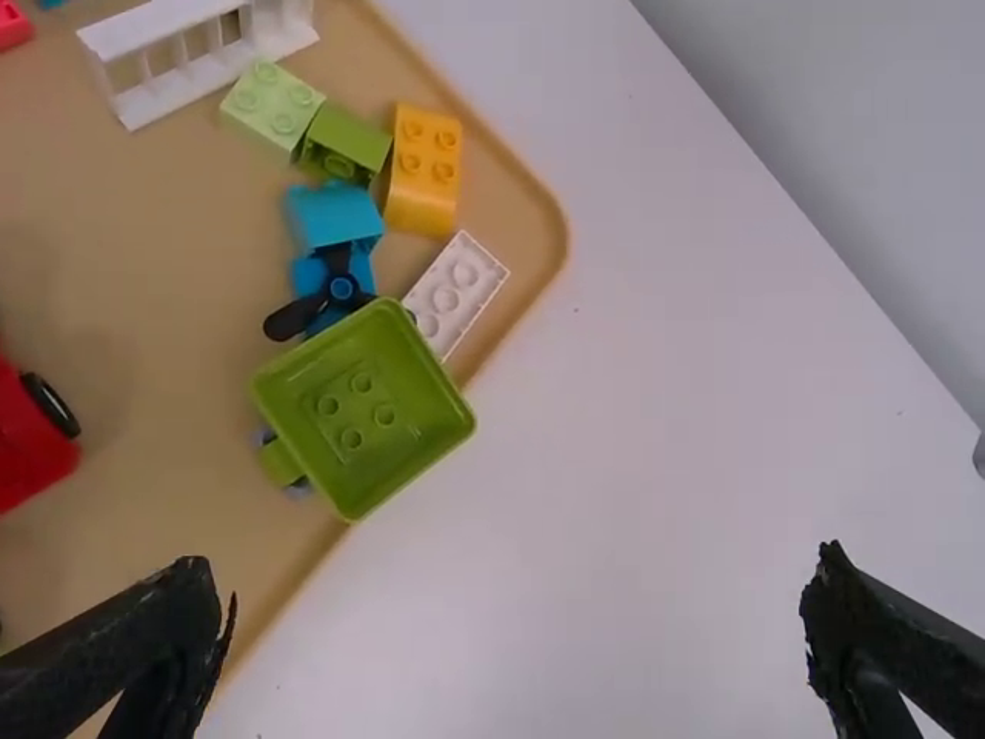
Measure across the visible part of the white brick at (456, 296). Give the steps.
Real size ≈ 3.4 cm
Edge pixels: (425, 271), (479, 316)
Size in the image = √((479 - 425)² + (316 - 271)²) = 70 px
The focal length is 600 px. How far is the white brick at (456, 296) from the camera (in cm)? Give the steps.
Depth = focal length · real size / size in the image = 600 · 3.4 / 70 = 29.1 cm
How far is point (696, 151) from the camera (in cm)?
37.8
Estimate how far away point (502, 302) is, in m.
0.303
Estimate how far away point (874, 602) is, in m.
0.078
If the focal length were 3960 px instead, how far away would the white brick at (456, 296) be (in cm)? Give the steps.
Depth = focal length · real size / size in the image = 3960 · 3.4 / 70 = 192.3 cm
